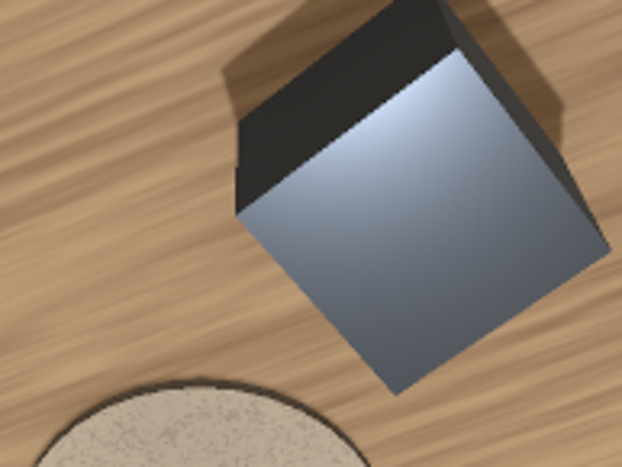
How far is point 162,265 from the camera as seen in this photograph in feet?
0.997

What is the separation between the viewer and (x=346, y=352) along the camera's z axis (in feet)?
1.030

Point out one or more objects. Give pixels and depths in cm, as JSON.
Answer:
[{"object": "cube", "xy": [410, 191], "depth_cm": 24.9}]

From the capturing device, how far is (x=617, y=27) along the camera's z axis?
0.287 meters

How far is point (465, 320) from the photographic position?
25.9 centimetres

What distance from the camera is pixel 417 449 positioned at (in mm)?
325

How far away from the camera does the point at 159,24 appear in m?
0.283

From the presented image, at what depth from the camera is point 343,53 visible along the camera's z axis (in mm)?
279
